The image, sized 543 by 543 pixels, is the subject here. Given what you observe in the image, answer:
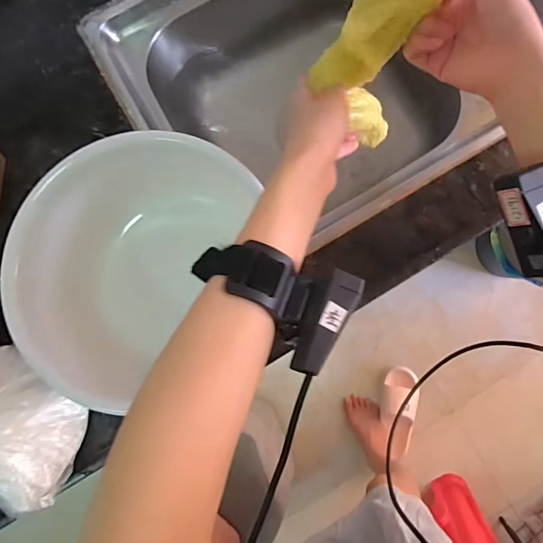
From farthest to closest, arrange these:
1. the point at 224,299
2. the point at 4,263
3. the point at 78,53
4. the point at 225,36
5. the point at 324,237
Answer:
the point at 225,36, the point at 78,53, the point at 324,237, the point at 4,263, the point at 224,299

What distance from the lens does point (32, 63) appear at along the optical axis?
0.546 metres

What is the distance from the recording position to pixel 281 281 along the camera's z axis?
26.2 cm

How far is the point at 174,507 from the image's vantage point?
21.2 cm

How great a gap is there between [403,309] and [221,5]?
3.021 feet

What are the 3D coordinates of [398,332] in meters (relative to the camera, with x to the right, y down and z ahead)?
(0.384, 0.177, 1.238)

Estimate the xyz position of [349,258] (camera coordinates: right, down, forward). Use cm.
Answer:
(9.1, -1.6, 47.2)

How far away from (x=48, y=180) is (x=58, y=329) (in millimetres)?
139

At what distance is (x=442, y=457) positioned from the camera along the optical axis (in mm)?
1199

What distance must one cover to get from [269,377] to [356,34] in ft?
3.247

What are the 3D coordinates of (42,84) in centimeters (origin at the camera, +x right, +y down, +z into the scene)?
(-25.9, -22.2, 54.3)

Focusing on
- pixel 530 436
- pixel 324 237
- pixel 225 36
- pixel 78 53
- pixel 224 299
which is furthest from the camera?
pixel 530 436

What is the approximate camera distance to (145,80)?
55.6 centimetres

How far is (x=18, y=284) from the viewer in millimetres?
437

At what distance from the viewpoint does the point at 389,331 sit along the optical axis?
4.046ft

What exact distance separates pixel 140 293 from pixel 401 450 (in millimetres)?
950

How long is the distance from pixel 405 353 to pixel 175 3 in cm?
104.5

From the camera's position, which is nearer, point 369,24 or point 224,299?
point 224,299

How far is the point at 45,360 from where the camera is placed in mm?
443

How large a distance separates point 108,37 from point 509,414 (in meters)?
1.258

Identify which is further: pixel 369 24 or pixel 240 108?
pixel 240 108

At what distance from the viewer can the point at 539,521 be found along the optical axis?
1080mm

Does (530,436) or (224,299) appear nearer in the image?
(224,299)
